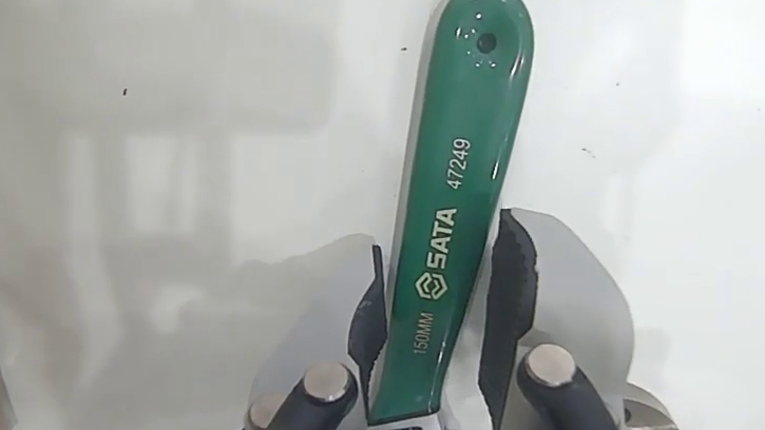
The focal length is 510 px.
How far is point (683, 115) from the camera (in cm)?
11.4
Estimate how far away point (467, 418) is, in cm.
15.6
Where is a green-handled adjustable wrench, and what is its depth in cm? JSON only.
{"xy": [479, 65], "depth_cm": 10.4}
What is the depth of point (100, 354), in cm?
14.9
